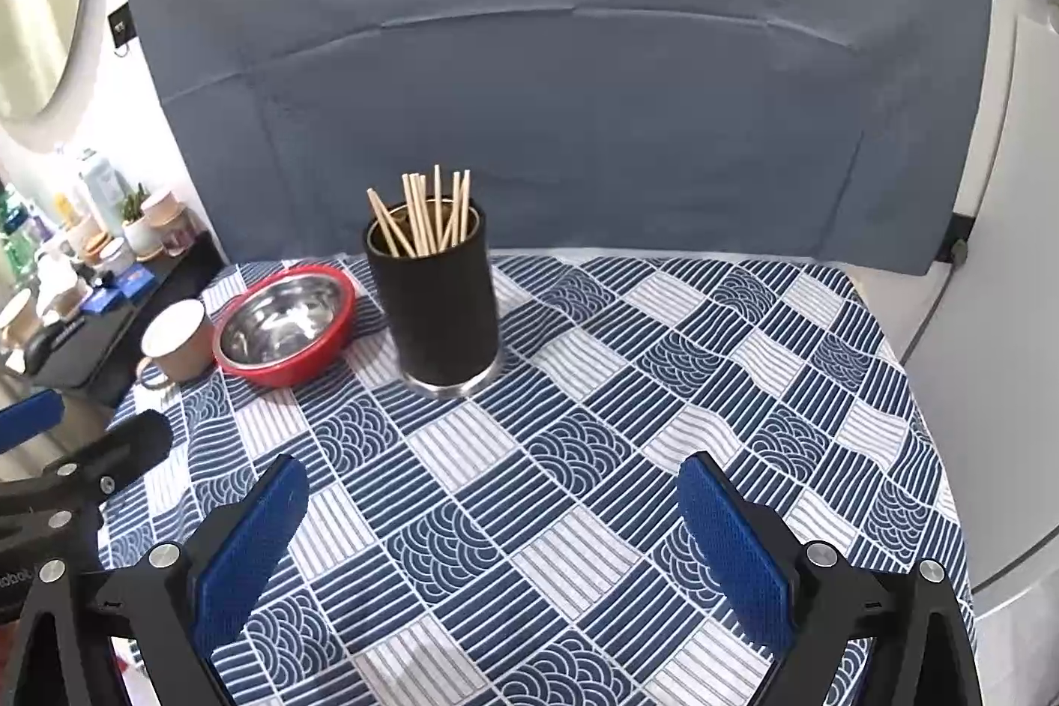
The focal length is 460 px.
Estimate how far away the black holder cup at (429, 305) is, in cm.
41.4
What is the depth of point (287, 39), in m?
0.435
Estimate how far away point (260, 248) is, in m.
0.680
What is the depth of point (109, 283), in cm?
59.1
